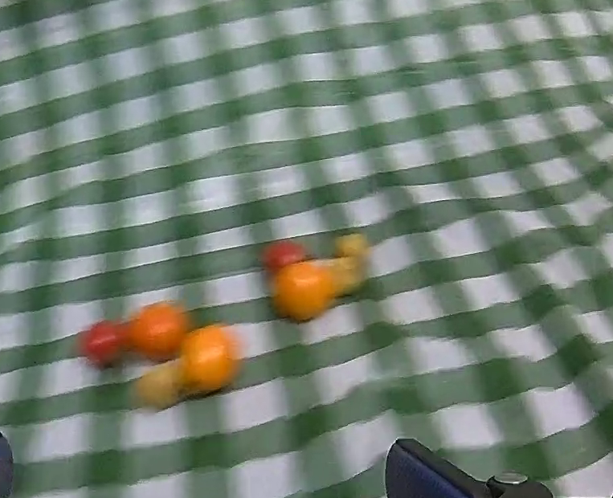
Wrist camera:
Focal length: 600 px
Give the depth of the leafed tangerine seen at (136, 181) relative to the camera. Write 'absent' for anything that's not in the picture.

absent

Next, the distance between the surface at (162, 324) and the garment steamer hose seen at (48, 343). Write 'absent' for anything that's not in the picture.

absent

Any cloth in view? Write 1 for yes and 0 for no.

1

